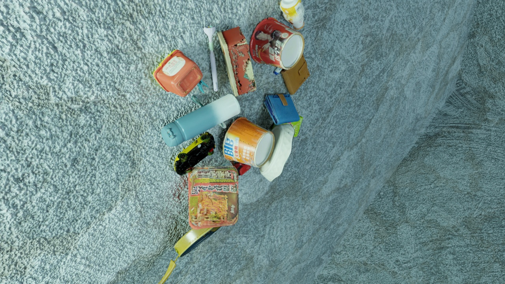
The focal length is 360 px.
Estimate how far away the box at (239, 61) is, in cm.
96.0
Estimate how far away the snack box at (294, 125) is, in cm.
137.8
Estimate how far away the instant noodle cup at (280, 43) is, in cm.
105.0
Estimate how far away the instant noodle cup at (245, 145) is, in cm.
115.1
